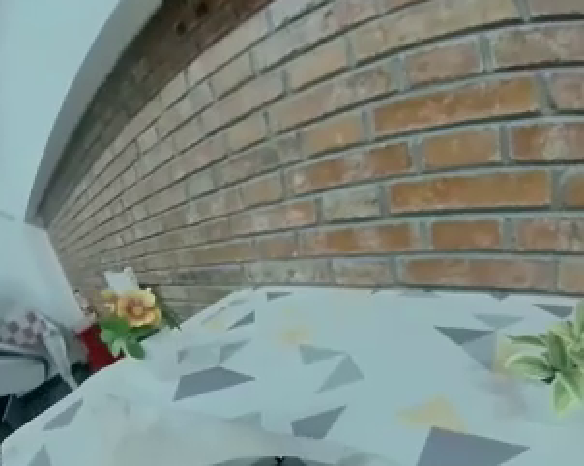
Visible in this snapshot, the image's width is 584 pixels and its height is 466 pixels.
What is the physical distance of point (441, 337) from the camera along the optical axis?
1.058 feet

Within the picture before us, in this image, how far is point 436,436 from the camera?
0.185 m

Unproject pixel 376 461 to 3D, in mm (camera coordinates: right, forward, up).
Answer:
(69, 176, -173)

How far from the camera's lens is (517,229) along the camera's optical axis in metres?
0.356

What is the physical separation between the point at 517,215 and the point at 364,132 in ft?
0.823

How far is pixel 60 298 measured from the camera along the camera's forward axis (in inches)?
79.24

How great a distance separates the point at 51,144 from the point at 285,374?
1.295 metres

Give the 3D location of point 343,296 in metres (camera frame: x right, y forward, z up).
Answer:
(0.094, 0.519, -0.113)

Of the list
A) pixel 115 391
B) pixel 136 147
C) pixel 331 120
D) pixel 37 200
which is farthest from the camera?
pixel 37 200

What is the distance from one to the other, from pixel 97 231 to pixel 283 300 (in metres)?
1.139

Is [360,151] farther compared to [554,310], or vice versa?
[360,151]

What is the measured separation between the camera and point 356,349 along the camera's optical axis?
1.129 ft

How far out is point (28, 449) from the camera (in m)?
0.246

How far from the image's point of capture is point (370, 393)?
257mm

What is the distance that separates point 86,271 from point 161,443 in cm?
179.1

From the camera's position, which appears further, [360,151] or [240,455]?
[360,151]

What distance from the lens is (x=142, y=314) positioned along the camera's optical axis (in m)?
0.363

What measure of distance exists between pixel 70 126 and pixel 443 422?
135.0cm

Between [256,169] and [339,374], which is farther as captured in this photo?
[256,169]

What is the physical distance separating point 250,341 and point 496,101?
0.490 meters

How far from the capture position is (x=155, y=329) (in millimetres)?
379

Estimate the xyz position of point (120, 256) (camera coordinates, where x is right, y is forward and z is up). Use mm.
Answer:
(-743, 1171, -70)

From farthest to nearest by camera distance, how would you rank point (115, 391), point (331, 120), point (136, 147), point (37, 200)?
point (37, 200) > point (136, 147) > point (331, 120) > point (115, 391)
